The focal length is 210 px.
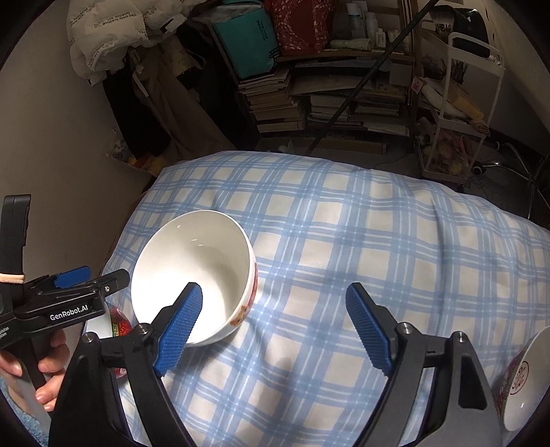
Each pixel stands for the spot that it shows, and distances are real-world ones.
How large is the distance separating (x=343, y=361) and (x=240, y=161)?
31.9 centimetres

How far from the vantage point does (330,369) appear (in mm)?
149

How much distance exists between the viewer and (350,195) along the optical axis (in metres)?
0.235

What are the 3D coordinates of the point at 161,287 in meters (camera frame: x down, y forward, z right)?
(0.066, 0.205, -0.124)

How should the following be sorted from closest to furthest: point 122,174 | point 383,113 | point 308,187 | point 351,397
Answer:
point 351,397
point 308,187
point 383,113
point 122,174

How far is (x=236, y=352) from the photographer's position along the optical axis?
0.182 meters

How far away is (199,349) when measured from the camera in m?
0.190

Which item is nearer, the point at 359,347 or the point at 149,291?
the point at 359,347

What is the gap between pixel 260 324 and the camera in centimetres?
18.9

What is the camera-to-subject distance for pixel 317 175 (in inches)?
10.46

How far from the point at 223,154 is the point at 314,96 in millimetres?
525

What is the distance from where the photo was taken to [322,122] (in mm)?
767

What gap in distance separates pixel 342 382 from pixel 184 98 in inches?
37.66

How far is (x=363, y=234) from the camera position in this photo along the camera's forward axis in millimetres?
203

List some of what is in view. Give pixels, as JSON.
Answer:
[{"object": "red-patterned bowl", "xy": [523, 382]}]

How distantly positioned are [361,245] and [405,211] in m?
0.068

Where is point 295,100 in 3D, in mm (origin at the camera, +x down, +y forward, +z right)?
(-501, 724, 83)

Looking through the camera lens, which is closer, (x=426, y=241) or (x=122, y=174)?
(x=426, y=241)
